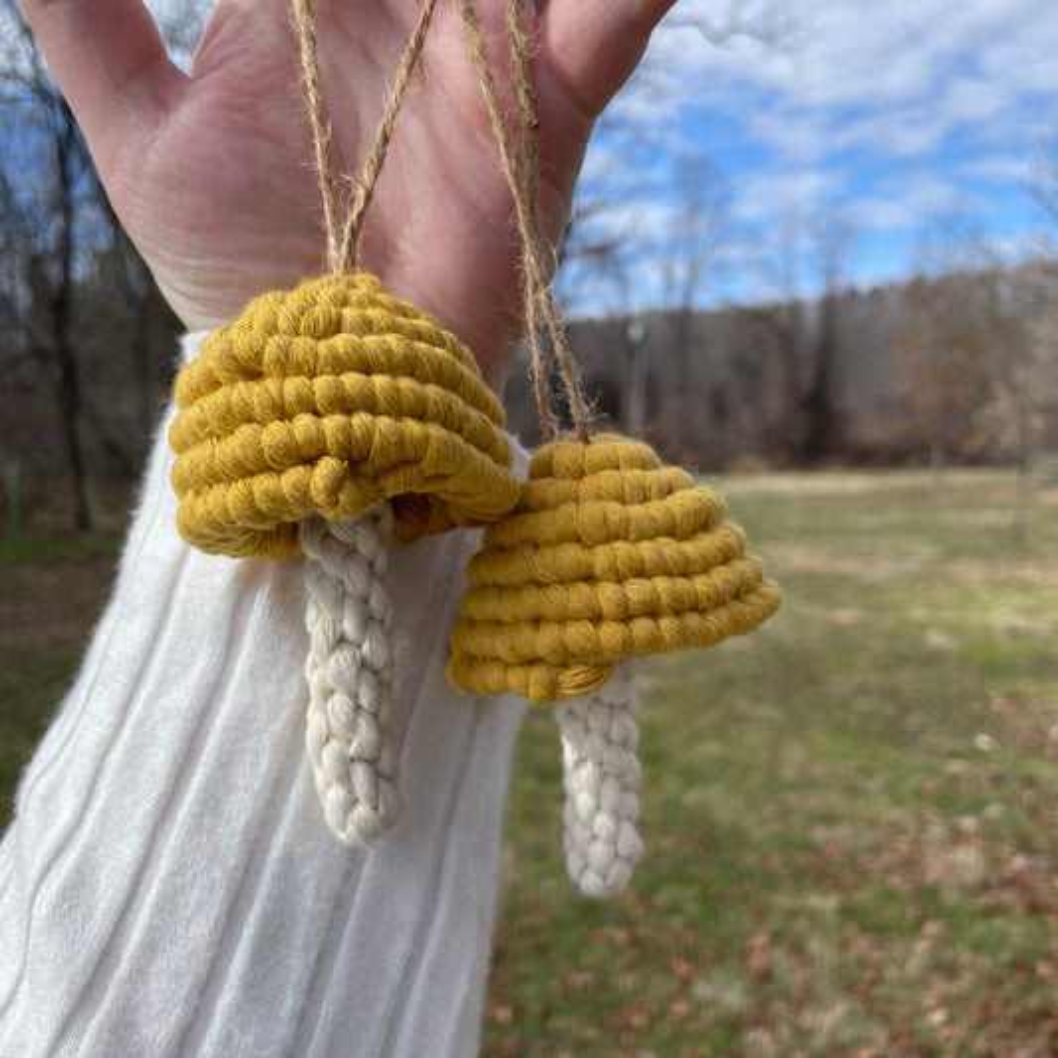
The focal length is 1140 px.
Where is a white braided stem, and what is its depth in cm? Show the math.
Pixel: (350, 673)
Edges: (346, 523), (362, 844)
Size in pixels = √((362 − 346)² + (844 − 523)²) = 321 px
Real size ≈ 5.0 cm
Depth = focal length × real size ÷ size in pixels = 1140 × 5.0 ÷ 321 = 17.8 cm
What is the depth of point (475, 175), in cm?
22.2
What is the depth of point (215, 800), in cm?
18.7
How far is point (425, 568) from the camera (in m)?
0.214
